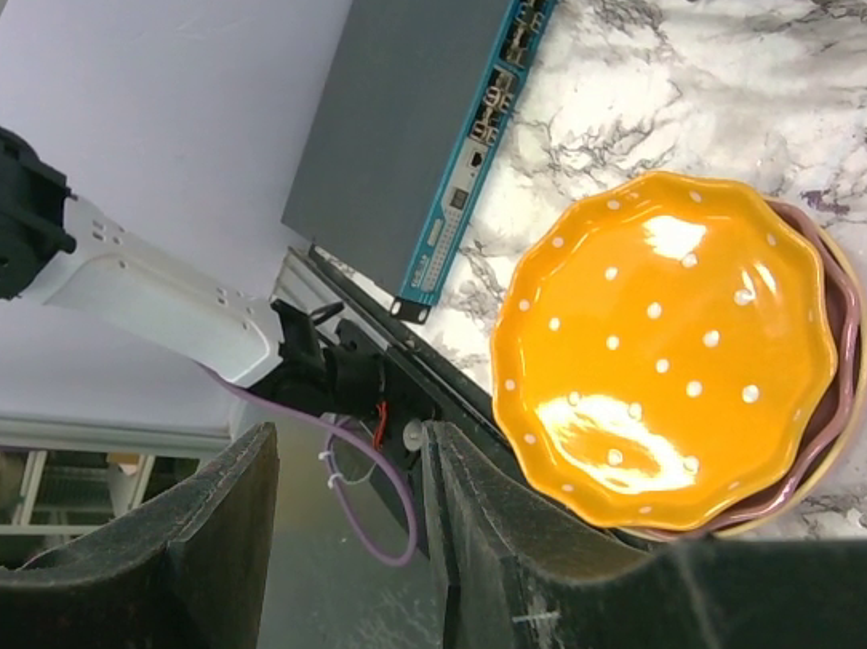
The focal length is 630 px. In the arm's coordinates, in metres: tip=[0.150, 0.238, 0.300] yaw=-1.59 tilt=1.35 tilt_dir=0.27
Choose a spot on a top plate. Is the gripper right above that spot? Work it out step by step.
Top plate: at (666, 358)
Spot straight below the gripper: (779, 494)
Error right in the image ≈ -0.042 m
Error up in the image ≈ 0.077 m
Image right, in the arm's axes = (cos(yaw), sin(yaw)) = (cos(-1.59), sin(-1.59)) = (-0.019, -1.000)
Image up, in the arm's axes = (-sin(yaw), cos(yaw)) = (1.000, -0.019)
Move = error right × image right + error up × image up = -0.042 × (-0.019, -1.000) + 0.077 × (1.000, -0.019) = (0.078, 0.041) m
Target = tip + move = (0.150, 0.238) + (0.078, 0.041) = (0.228, 0.279) m
Length of the move = √(0.078² + 0.041²) = 0.088 m
Lined up (within 0.02 m)? 0.088 ≥ 0.02, so no
